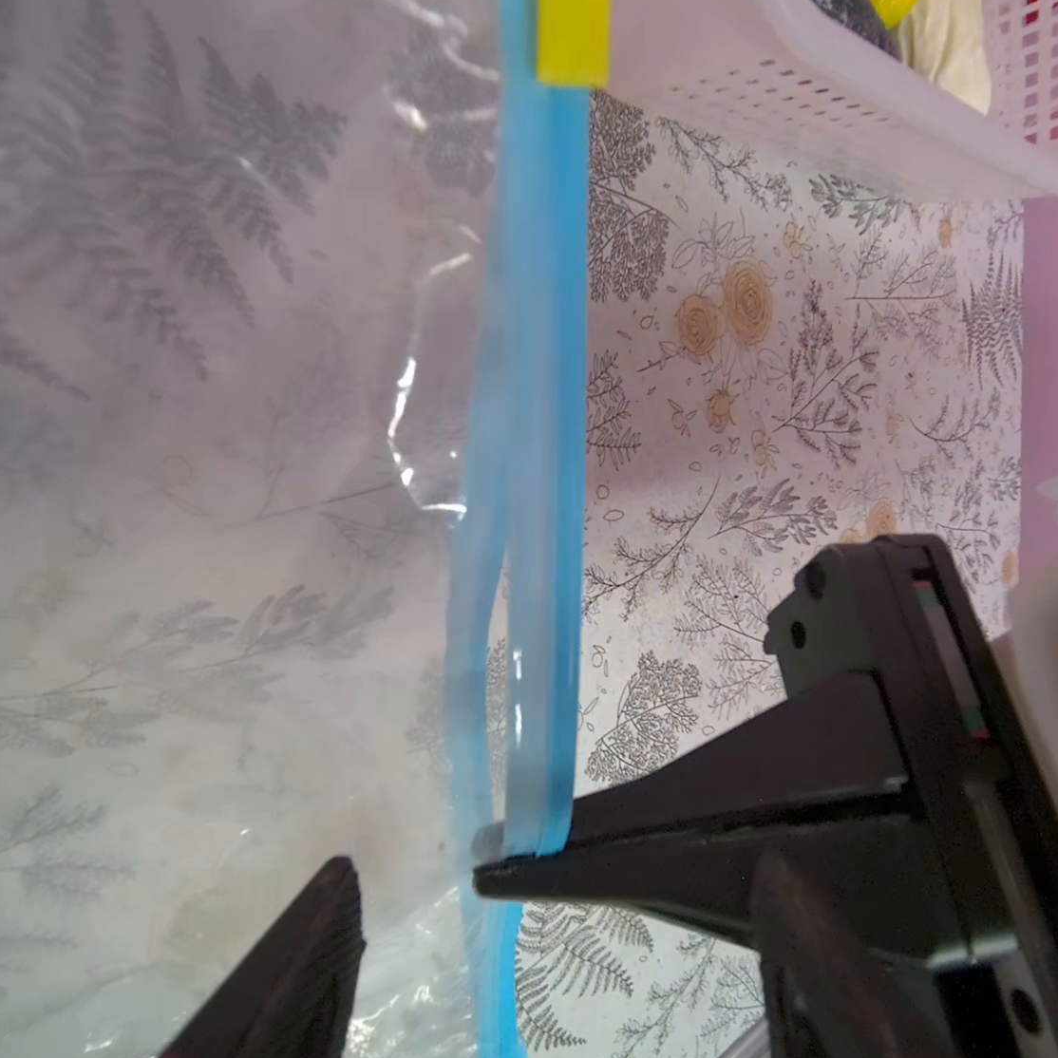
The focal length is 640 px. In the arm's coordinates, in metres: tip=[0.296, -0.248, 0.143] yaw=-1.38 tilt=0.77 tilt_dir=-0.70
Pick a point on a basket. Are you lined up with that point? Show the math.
Basket: pixel (737, 61)
Going straight down, the gripper lands at: (297, 696)
Gap right in the picture ≈ 0.116 m
Gap up in the picture ≈ 0.189 m
Picture right, in the arm's axes = (cos(yaw), sin(yaw)) = (cos(-1.38), sin(-1.38)) = (0.190, -0.982)
Picture up, in the arm's axes = (-sin(yaw), cos(yaw)) = (0.982, 0.190)
Move = gap right * picture right + gap up * picture up = 0.116 * (0.190, -0.982) + 0.189 * (0.982, 0.190) = (0.208, -0.078) m
Goal = tip + move = (0.296, -0.248) + (0.208, -0.078) = (0.504, -0.326) m
Length of the move = sqrt(0.208^2 + (-0.078)^2) = 0.222 m
Lined up (within 0.02 m)? 0.222 >= 0.02, so no
